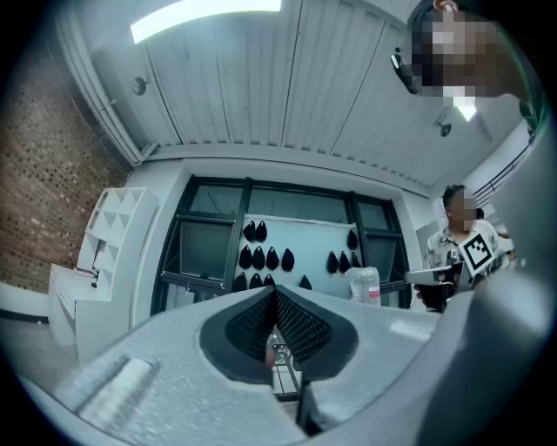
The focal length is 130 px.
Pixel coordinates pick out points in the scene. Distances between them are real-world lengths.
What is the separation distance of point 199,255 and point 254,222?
0.886 m

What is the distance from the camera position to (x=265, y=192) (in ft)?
6.833

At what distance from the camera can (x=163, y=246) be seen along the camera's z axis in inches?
53.20

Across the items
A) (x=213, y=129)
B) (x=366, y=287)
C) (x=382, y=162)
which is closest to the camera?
(x=366, y=287)

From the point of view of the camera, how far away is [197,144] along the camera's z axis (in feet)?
5.496

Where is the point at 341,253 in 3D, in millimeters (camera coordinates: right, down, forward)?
(899, 465, 1630)

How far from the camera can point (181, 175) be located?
1614 mm

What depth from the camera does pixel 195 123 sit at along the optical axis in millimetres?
1372

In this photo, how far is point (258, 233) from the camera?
5.352 feet

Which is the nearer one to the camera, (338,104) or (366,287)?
(366,287)

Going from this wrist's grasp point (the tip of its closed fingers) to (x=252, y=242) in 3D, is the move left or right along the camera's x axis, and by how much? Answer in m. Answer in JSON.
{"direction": "left", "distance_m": 0.285}

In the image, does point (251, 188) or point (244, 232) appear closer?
point (244, 232)

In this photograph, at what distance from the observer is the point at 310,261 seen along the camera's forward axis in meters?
1.571

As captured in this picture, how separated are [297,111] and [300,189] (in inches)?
43.61

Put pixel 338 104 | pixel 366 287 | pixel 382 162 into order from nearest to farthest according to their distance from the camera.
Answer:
pixel 366 287
pixel 338 104
pixel 382 162

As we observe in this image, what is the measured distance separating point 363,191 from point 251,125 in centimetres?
202.4

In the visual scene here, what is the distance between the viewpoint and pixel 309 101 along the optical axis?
1.145 metres

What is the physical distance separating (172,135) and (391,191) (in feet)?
12.255

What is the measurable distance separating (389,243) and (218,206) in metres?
2.815

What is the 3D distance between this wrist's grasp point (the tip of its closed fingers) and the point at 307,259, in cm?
159.3

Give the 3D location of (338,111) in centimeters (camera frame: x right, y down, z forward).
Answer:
(75.1, -127.4, 118.9)

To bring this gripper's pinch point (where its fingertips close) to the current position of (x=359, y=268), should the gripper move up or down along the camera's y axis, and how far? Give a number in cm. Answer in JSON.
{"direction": "down", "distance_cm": 40.5}

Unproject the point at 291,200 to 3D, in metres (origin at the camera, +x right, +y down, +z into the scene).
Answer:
(0.269, -0.297, 2.047)

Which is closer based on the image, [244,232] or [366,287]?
[366,287]

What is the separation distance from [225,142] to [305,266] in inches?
80.34

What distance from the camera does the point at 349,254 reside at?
1.638m

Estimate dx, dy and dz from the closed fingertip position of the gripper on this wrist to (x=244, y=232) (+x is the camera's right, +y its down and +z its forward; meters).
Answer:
(-0.393, 0.104, 1.499)
